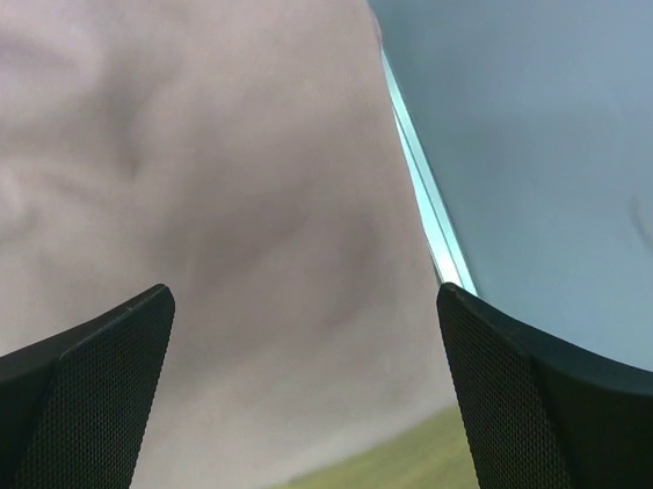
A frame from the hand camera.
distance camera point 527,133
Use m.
0.176 meters
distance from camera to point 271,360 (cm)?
20.1 centimeters
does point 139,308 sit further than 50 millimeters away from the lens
Yes
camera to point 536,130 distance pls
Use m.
0.171 meters
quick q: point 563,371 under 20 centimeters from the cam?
Yes
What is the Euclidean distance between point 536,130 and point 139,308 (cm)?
15.1 centimeters
